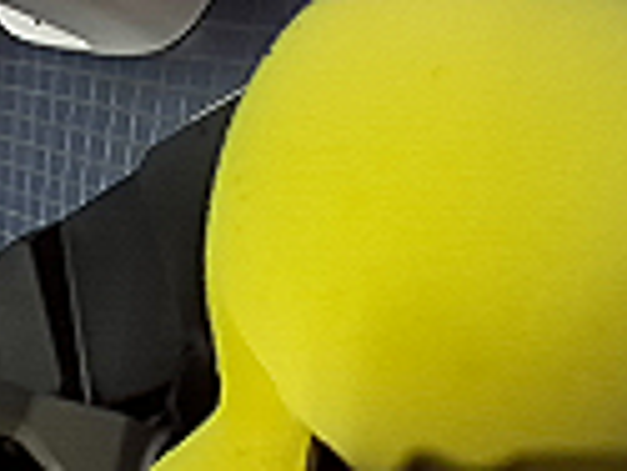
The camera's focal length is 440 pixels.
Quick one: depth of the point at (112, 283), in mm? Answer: The depth is 477 mm.
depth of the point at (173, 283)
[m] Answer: Depth: 0.401 m.
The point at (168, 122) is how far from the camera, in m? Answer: 0.723 m from the camera.
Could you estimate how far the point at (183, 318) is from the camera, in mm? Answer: 400 mm from the camera.
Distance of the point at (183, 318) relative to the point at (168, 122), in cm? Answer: My estimate is 43.7 cm.
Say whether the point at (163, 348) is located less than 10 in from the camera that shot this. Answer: no
